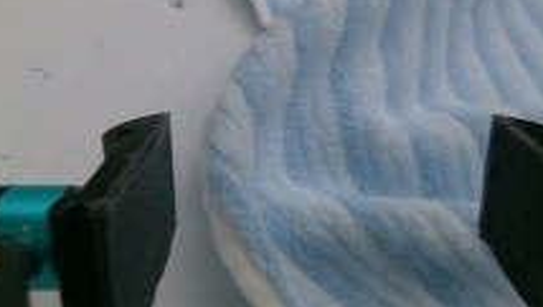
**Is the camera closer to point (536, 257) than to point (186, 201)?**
yes

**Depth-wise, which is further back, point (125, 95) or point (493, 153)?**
point (125, 95)

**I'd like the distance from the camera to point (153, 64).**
about 18.3 centimeters

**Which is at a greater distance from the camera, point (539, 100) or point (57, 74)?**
point (539, 100)

